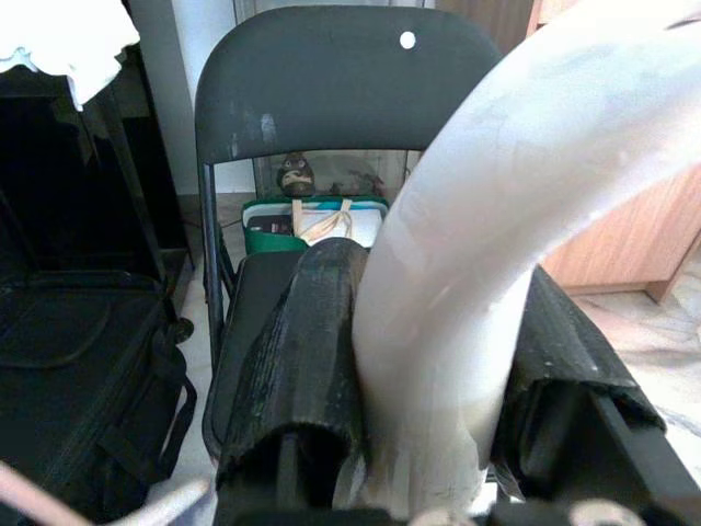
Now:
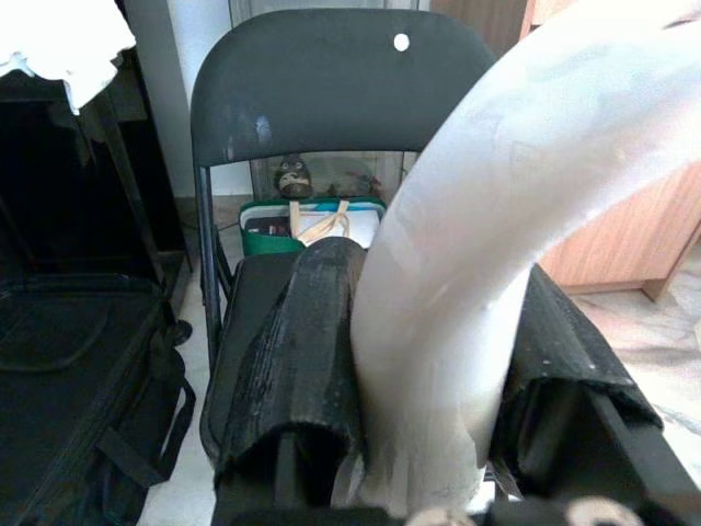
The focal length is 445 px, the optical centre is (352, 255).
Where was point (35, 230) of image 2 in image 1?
[37, 226]
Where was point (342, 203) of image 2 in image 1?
[345, 201]
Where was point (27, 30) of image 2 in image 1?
[31, 25]
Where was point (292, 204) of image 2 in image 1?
[295, 202]
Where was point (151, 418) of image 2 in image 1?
[152, 415]
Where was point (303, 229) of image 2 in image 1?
[306, 228]
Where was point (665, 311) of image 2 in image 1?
[668, 313]
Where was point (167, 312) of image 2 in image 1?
[168, 310]
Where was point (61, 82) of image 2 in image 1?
[65, 78]
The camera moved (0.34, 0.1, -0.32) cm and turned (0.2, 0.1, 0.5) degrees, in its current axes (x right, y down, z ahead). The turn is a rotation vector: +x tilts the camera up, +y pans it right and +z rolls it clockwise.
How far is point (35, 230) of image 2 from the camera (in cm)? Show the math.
In image 1: (37, 226)
Lens distortion: small
Corrected for the turn = (37, 226) rotated by (-0.2, -0.1, -0.5) degrees = (36, 230)
Parallax in x = 36 - 35 = 1 px, too small to triangulate
Depth by eye ~ 88.8 cm
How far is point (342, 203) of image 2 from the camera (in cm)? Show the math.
In image 1: (345, 201)
Lens distortion: small
Corrected for the turn = (345, 201) rotated by (-0.2, -0.1, -0.5) degrees = (344, 203)
Parallax in x = 344 - 342 = 2 px, too small to triangulate
Depth by eye ~ 109.1 cm
